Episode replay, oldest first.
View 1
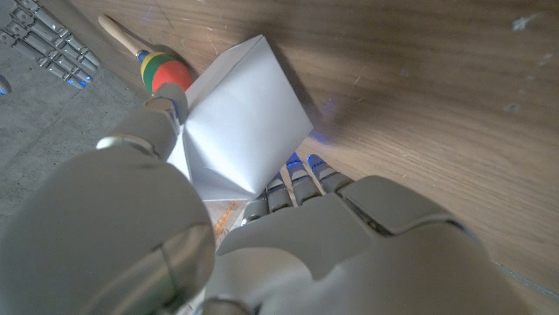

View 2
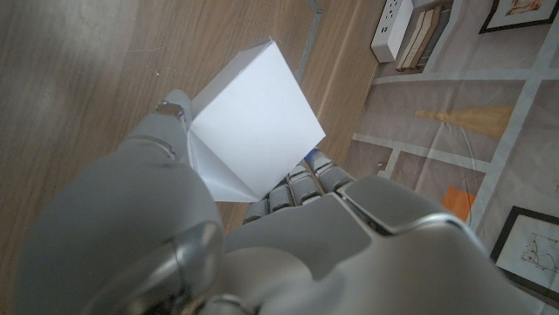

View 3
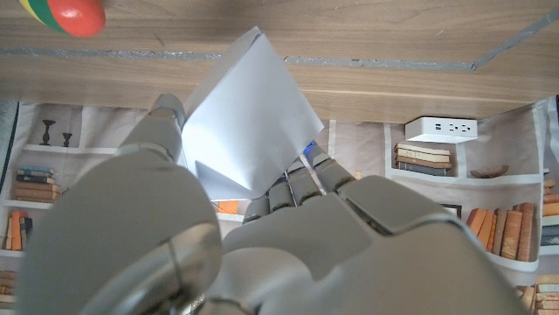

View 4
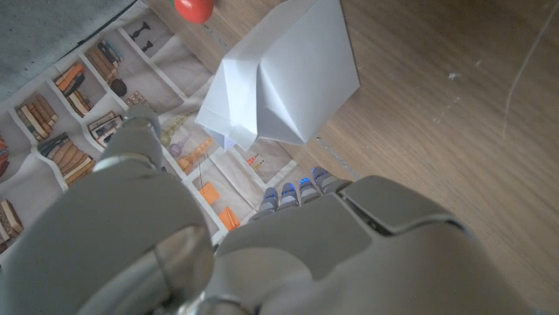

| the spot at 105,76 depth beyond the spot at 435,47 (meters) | 0.577 |
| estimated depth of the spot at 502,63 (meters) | 0.100 |
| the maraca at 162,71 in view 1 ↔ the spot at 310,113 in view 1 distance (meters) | 0.190 |
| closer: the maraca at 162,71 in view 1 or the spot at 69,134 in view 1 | maraca at 162,71 in view 1 |
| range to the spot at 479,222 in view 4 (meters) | 0.188 |
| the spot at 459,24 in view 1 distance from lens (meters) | 0.077 |
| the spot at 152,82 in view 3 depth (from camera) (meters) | 0.433 |
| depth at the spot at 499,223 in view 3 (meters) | 0.470 |
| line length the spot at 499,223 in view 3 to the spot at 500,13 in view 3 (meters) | 0.477 |
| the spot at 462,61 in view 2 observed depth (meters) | 0.410 |
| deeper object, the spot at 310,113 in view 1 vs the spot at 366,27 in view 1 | spot at 310,113 in view 1 |
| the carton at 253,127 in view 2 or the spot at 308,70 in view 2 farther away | spot at 308,70 in view 2 |
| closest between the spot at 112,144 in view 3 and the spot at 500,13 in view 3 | spot at 500,13 in view 3 |
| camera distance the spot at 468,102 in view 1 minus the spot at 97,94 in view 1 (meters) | -0.680 |
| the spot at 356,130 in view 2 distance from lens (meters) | 0.567 |
